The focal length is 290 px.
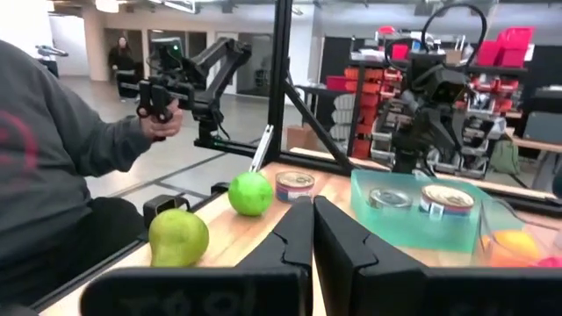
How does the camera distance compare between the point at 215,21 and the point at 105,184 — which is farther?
the point at 215,21

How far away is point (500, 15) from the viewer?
3650 millimetres

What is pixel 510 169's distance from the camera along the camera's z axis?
3019 mm

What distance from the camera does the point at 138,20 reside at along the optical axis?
16.456ft

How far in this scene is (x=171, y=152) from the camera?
11.219 ft

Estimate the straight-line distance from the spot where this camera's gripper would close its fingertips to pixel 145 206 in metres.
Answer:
0.403

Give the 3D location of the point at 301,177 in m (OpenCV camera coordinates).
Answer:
(0.041, 0.039, 0.624)

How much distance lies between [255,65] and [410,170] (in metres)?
4.619

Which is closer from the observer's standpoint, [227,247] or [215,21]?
[227,247]

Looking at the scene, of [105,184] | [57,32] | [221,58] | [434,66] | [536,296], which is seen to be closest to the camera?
[536,296]

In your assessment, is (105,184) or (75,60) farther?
(75,60)

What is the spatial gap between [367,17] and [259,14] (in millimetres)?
1753

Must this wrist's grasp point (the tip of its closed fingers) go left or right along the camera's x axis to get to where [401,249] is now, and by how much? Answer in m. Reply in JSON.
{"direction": "right", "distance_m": 0.185}

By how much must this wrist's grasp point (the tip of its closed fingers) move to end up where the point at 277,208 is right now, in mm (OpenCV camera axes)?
(-20, 79, 464)

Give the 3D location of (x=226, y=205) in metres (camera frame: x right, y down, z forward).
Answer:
(-0.110, 0.091, 0.566)

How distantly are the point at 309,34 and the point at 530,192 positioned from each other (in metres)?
4.341

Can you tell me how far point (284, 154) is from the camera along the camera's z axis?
86.8cm

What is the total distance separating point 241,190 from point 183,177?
93.86 inches

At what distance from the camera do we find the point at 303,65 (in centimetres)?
463.1

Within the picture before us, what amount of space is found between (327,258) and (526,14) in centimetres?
496.2

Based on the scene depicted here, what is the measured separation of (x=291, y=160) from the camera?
82.8 centimetres

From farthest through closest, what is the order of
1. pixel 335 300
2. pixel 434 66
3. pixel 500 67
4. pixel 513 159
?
pixel 513 159 > pixel 500 67 > pixel 434 66 > pixel 335 300

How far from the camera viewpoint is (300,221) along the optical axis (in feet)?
0.268

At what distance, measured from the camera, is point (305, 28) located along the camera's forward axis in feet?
14.866

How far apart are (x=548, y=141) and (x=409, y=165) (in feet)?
5.574

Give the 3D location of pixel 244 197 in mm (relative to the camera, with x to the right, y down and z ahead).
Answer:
(-67, 67, 503)

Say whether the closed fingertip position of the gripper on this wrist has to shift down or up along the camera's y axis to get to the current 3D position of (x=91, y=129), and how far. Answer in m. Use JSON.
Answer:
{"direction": "up", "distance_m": 0.088}
